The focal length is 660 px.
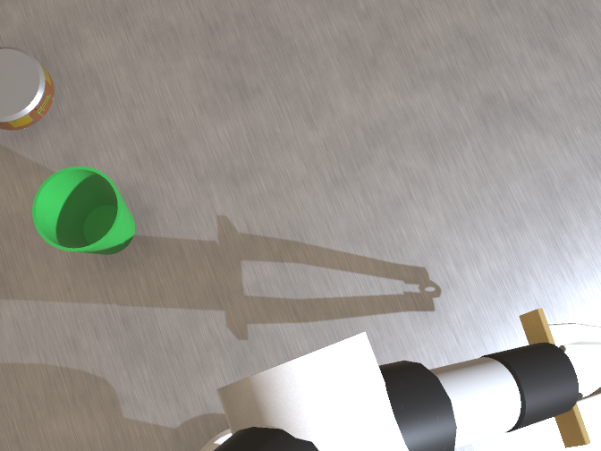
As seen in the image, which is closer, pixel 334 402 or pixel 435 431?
pixel 334 402

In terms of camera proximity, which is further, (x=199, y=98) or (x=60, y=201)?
(x=199, y=98)

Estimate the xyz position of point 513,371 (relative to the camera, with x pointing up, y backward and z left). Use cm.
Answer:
(-9.6, -42.4, -14.0)

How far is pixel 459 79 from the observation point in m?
0.750

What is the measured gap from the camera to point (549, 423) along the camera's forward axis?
2.216 feet

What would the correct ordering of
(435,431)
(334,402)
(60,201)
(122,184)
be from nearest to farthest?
1. (334,402)
2. (435,431)
3. (60,201)
4. (122,184)

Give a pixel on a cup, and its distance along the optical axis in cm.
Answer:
(82, 212), 70.3 cm

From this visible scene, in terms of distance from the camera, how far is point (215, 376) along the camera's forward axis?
0.687m

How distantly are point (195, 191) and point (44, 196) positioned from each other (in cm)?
15.8

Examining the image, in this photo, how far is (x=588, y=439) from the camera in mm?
451

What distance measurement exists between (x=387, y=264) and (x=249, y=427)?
1.310ft

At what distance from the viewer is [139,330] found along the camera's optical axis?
0.696m

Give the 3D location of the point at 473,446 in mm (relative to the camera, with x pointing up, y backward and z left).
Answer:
(-228, -672, -179)

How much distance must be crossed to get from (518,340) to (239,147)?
0.370 meters

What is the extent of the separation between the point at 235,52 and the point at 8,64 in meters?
0.242

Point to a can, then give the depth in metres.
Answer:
(9, 89), 0.711 metres

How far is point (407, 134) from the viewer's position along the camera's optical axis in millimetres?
737

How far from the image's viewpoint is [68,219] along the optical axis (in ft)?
2.230

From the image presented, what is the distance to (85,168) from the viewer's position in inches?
24.61
